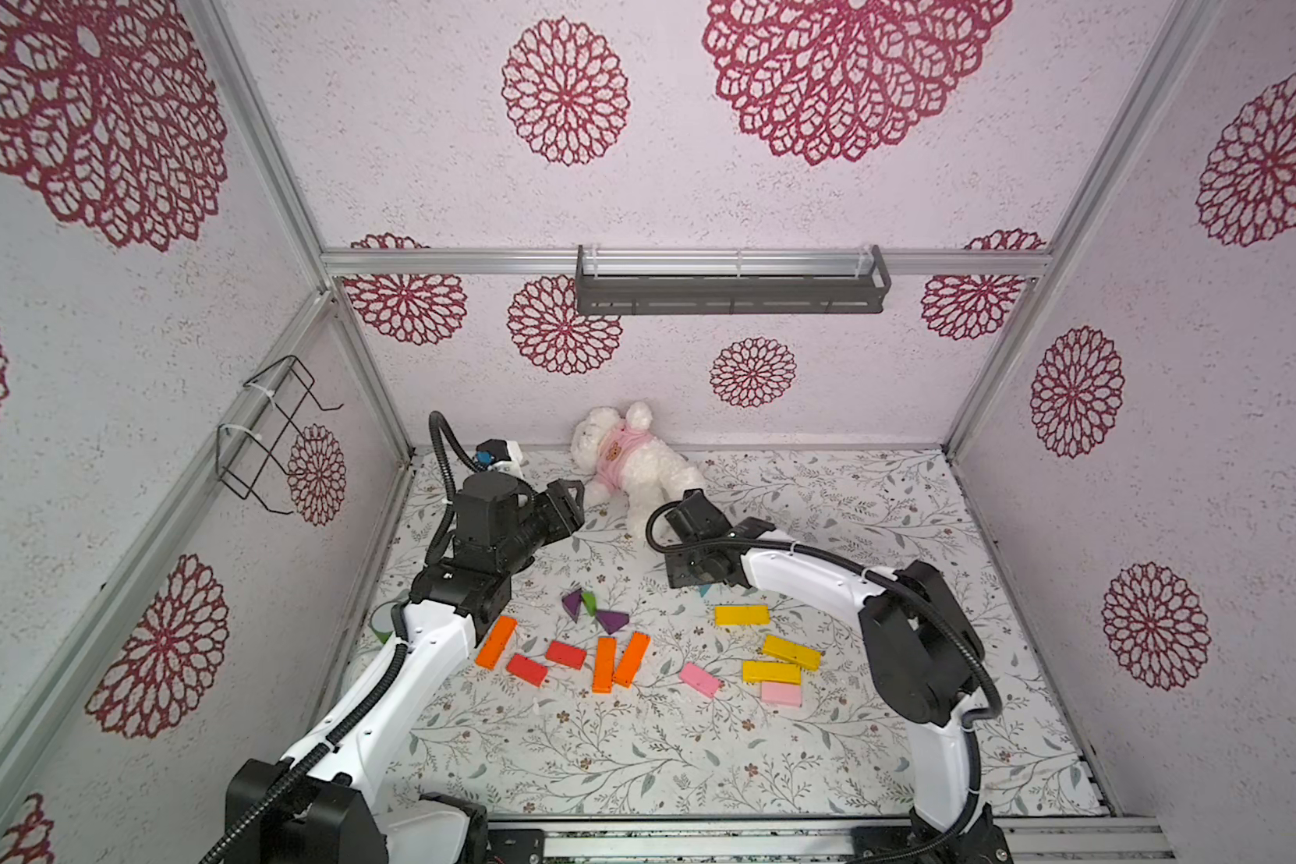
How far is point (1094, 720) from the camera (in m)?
0.904
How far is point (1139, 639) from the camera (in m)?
0.818
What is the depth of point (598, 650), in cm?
93.9
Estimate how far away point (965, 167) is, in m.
0.855
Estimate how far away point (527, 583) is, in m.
1.032
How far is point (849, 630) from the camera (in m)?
0.974
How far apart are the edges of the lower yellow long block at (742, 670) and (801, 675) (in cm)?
9.3
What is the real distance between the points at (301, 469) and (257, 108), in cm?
49.7
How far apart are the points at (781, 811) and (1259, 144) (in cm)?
97.7
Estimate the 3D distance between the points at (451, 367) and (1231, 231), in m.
1.155
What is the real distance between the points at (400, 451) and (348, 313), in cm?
32.0
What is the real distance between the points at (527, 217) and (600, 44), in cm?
25.5
